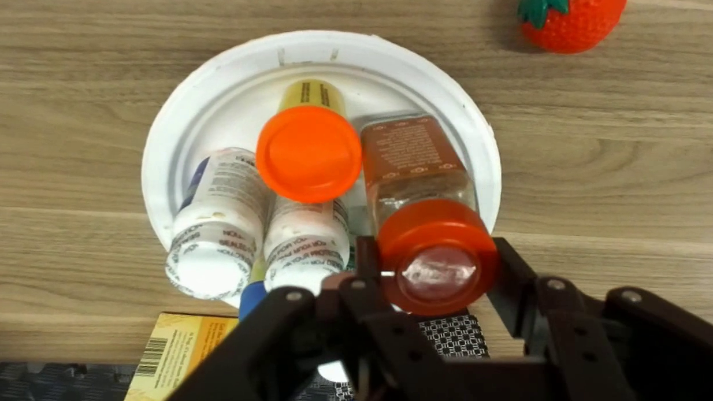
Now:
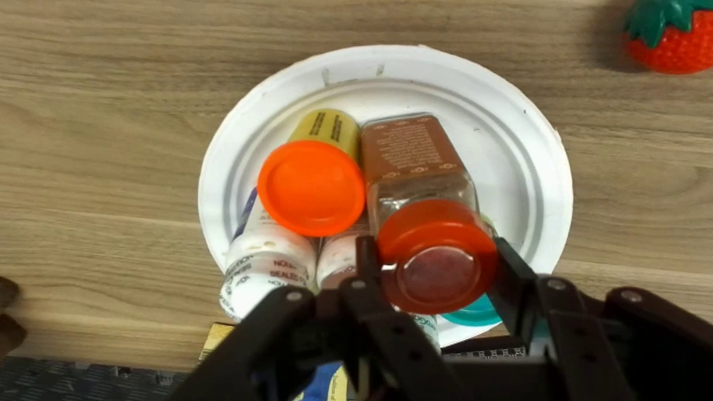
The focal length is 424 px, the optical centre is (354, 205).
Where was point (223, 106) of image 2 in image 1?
[149, 94]
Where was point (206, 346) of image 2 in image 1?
[152, 335]
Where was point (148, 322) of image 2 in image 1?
[93, 315]
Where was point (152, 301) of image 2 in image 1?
[96, 294]
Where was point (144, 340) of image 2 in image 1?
[91, 334]
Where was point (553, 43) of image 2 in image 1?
[460, 26]
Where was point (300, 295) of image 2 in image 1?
on the gripper
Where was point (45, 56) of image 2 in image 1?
out of view
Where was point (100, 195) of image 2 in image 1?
[30, 189]
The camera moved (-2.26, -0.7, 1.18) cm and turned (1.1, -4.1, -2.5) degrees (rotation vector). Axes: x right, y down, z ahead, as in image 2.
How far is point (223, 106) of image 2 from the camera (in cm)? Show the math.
In image 1: (149, 94)
Lens distortion: small
With the camera's turn undone = (149, 94) rotated by (-1.1, 4.1, 2.5) degrees = (191, 98)
Shift in x = 191 - 223 = -32 px
Pixels from centre = 191 - 354 = -163 px
Depth = (focal length * move right - pixels from centre * move ahead) / shift = (424 * (-2.26) - (-163) * 1.18) / (-32) = (-958.24 - (-192.34)) / (-32) = -765.9 / (-32) = 23.9 cm
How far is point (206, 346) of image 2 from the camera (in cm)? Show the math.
In image 1: (152, 335)
Lens distortion: small
With the camera's turn undone = (152, 335) rotated by (-1.1, 4.1, 2.5) degrees = (182, 332)
Shift in x = 182 - 206 = -24 px
Pixels from centre = 182 - 354 = -172 px
Depth = (focal length * move right - pixels from centre * move ahead) / shift = (424 * (-2.26) - (-172) * 1.18) / (-24) = (-958.24 - (-202.96)) / (-24) = -755.28 / (-24) = 31.5 cm
